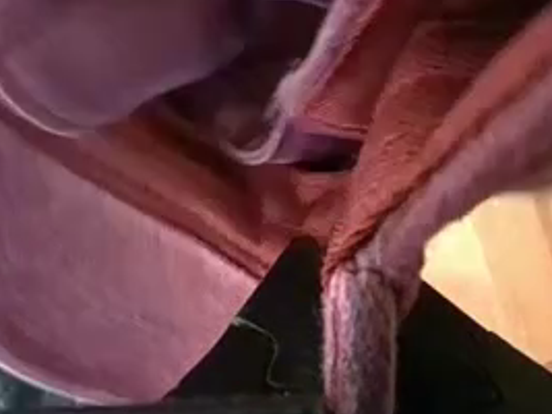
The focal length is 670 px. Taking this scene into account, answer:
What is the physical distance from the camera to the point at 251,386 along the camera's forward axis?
64 millimetres

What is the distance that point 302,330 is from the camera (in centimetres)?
7.5

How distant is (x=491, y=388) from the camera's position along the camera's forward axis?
0.207 feet

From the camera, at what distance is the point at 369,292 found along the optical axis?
7.5cm

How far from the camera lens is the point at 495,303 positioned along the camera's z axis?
306 millimetres

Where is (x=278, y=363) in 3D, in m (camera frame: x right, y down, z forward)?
(0.000, 0.015, 0.068)

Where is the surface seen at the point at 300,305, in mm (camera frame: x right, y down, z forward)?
(3, 12, 82)

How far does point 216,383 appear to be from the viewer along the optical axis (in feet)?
0.213

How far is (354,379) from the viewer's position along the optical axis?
0.070 m

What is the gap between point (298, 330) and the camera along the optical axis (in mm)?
75

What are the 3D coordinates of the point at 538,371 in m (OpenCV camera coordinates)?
(0.026, 0.016, 0.067)

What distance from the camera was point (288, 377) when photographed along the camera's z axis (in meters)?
0.066
